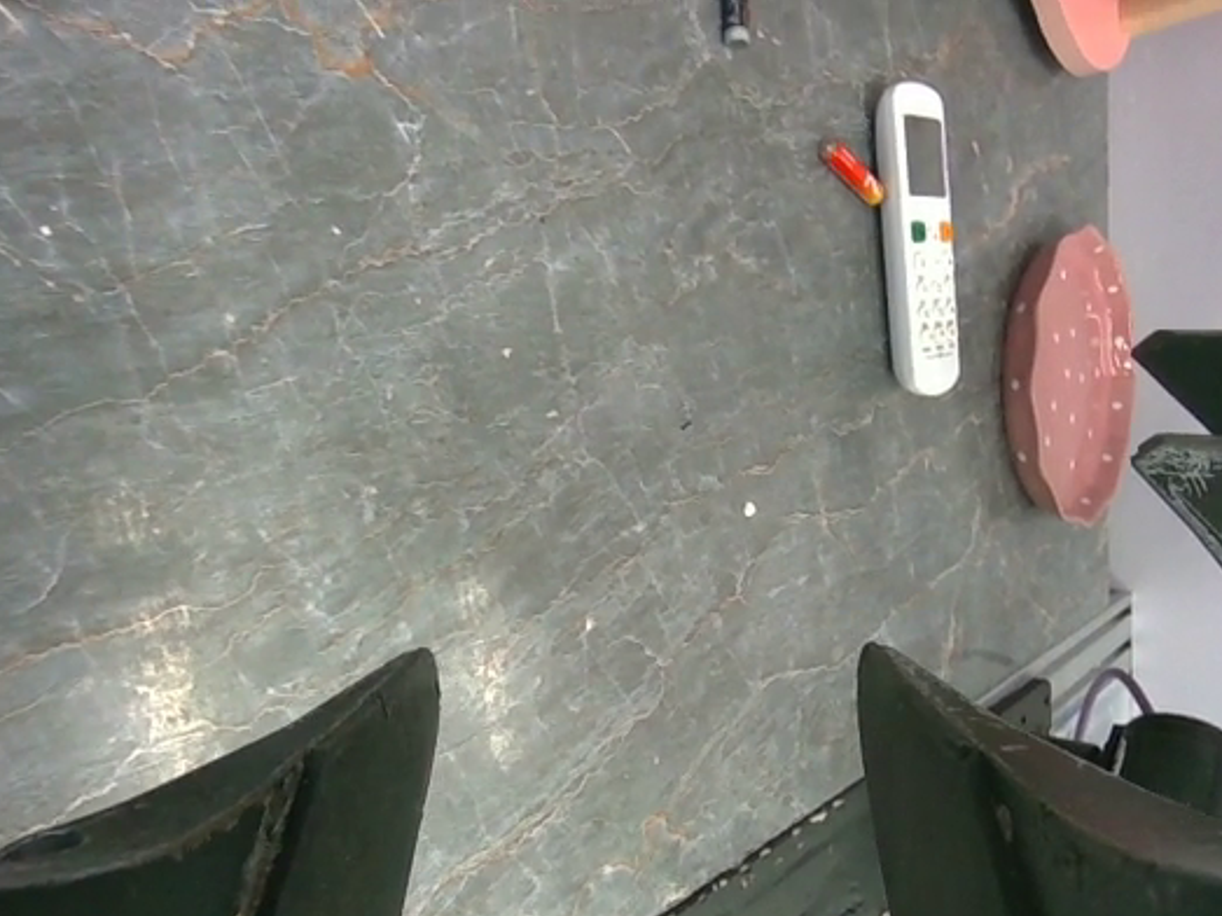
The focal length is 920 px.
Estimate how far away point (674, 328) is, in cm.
34.4
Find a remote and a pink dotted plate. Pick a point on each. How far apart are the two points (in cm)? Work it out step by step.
Remote: pixel (912, 115), depth ≈ 42.5 cm
Pink dotted plate: pixel (1068, 344), depth ≈ 61.3 cm
Gap across the image ≈ 17.0 cm
Depth gap = 61.3 − 42.5 = 18.8 cm
Distance = √(gap across the image² + depth gap²) = √(17.0² + 18.8²) = 25.3 cm
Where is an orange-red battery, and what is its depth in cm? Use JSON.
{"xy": [839, 157], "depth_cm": 40.6}
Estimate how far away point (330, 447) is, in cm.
24.8
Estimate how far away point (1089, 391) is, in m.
0.646
